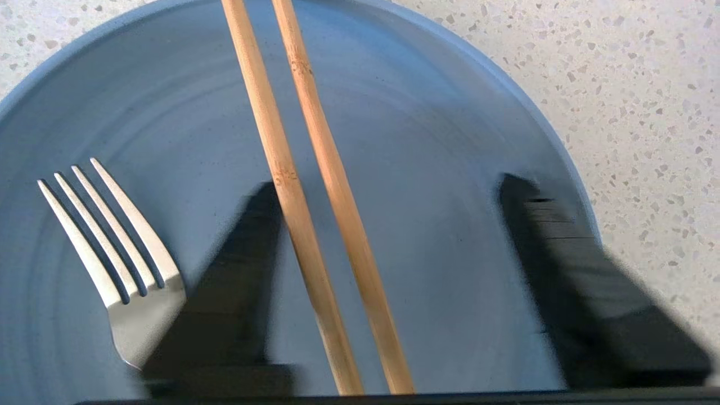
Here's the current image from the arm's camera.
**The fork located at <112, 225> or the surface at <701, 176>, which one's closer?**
The fork located at <112, 225>.

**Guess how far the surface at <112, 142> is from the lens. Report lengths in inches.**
Around 4.9 in.

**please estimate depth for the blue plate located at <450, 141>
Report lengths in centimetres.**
Around 13.4 cm.

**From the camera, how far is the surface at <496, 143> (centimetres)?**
Around 13.0 cm.

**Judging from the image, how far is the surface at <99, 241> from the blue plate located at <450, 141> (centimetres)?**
Around 12.7 cm.

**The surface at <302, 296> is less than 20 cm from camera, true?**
Yes.

